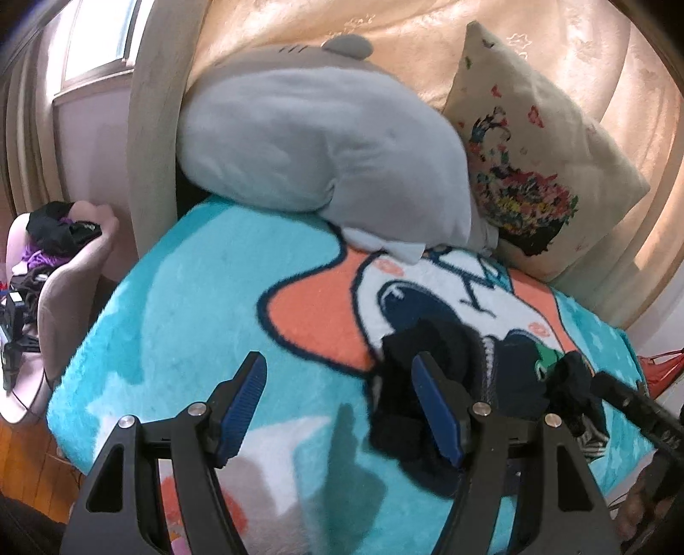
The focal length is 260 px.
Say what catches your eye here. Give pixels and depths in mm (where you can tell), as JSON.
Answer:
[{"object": "flowered cushion", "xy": [530, 162], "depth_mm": 229}, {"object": "pink chair", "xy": [72, 273]}, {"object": "grey plush toy", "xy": [316, 144], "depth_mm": 227}, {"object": "peach drape", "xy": [406, 25]}]

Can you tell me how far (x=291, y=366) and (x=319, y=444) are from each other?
0.06 m

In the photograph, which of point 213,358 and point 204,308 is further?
point 204,308

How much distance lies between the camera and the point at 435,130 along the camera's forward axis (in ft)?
0.75

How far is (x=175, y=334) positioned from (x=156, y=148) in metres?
0.21

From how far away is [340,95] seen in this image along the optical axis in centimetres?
20.5

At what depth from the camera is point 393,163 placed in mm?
232

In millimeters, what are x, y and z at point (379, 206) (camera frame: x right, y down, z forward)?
(42, -84, 266)

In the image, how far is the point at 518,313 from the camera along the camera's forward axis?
297 mm

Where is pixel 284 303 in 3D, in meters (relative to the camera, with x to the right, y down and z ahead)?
(-0.043, 0.014, 0.206)

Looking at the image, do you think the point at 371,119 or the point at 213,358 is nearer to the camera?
the point at 213,358

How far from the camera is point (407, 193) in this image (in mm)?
252

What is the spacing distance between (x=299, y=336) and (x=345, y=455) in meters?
0.09

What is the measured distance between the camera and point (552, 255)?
0.32 metres

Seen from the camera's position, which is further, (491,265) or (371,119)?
(491,265)

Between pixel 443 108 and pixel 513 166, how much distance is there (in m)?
0.12

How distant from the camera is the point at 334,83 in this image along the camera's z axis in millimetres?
201

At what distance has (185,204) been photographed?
0.31 m
